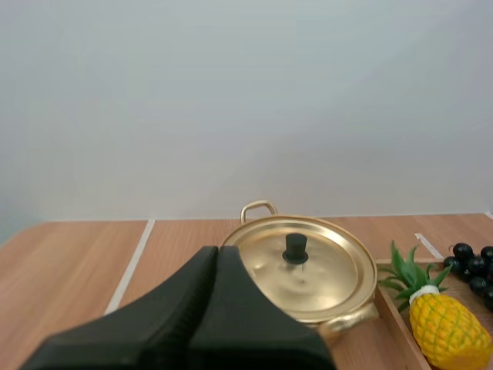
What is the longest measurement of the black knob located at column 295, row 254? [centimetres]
3.2 centimetres.

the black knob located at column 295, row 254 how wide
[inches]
0.8 inches.

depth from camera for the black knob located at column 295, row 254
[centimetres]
31.7 centimetres.

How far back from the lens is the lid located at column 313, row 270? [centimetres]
31.2 centimetres.

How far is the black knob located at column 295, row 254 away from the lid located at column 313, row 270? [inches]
1.0 inches.

